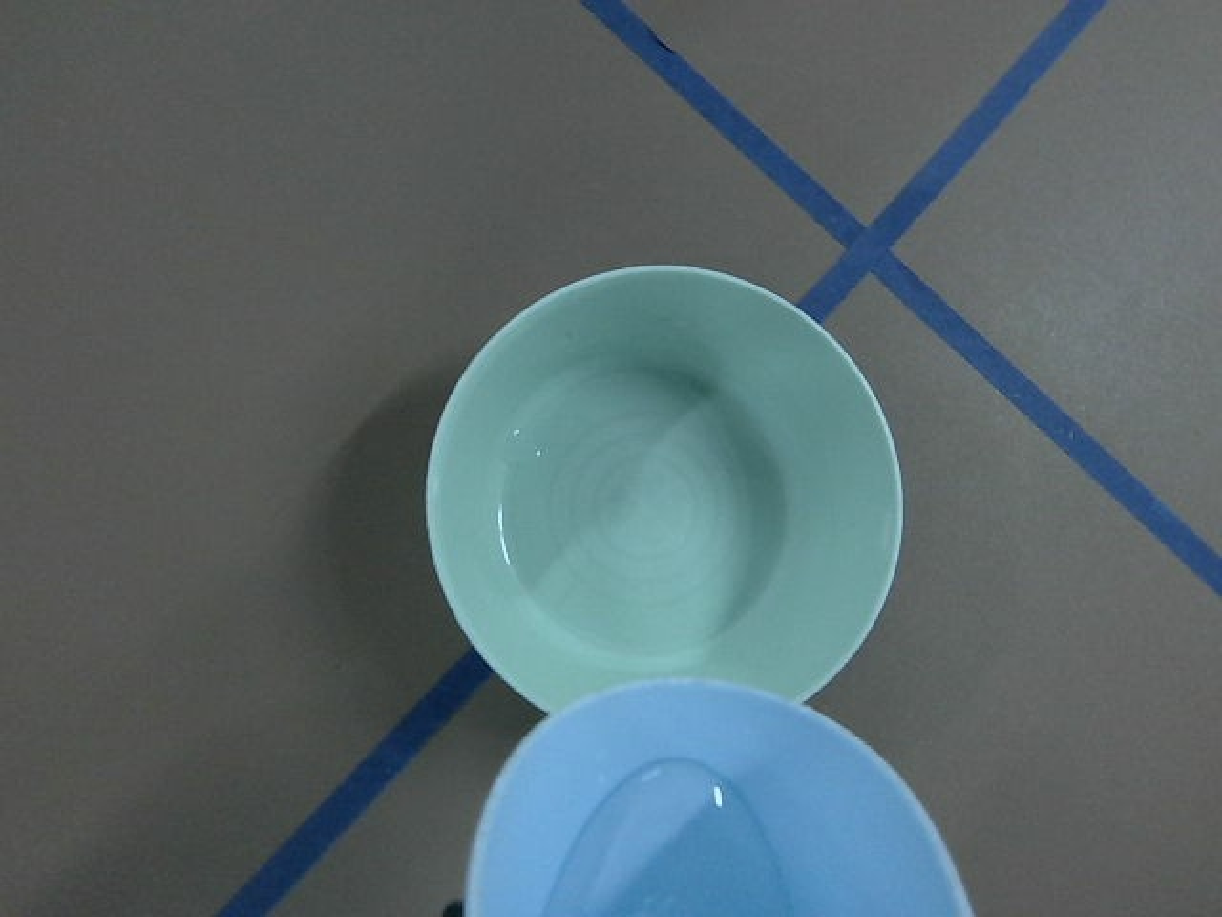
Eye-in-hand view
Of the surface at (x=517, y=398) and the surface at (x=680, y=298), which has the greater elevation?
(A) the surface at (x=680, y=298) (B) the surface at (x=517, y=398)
A

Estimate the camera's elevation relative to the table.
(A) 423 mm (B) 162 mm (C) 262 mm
C

